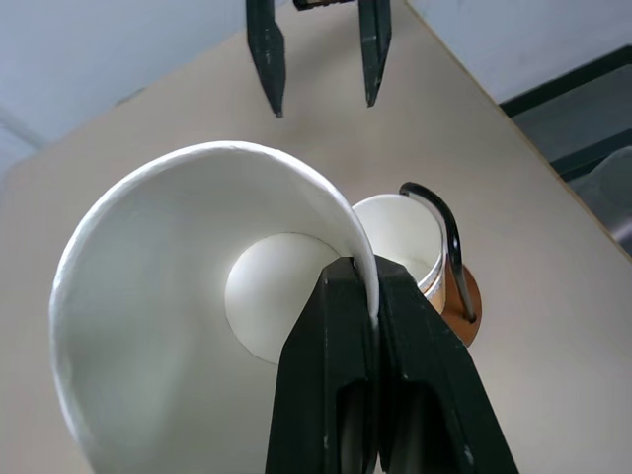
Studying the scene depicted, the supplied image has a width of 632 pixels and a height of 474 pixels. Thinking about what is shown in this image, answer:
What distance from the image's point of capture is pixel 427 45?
0.454 metres

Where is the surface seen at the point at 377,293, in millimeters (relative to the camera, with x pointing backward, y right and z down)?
(-69, 11, 10)

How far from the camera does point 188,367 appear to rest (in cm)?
11.0

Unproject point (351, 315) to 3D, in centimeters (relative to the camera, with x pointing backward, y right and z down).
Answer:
(-6.6, 0.6, 1.3)

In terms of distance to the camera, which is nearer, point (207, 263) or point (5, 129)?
point (207, 263)

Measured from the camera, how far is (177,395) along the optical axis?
0.098m

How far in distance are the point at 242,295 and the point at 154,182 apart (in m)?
0.077

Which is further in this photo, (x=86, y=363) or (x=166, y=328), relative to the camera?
(x=166, y=328)

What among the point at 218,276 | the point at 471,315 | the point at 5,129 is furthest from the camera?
the point at 5,129

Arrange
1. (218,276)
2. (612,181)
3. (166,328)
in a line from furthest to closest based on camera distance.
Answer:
(612,181), (218,276), (166,328)

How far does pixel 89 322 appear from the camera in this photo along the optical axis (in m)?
0.077

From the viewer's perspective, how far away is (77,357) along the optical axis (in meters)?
0.075

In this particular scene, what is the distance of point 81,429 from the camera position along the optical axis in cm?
7.2

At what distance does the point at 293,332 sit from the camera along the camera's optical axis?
6.7 cm

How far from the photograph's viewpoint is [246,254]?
0.140m

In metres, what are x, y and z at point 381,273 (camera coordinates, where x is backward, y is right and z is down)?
(-0.075, 0.013, 0.007)

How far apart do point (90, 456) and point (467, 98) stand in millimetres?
430

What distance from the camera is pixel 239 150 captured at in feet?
0.215

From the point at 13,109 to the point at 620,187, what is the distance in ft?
3.515

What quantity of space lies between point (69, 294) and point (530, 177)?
0.366 metres

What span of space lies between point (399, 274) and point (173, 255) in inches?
2.42

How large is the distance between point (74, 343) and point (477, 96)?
42.3cm

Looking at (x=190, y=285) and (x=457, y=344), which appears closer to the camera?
(x=457, y=344)
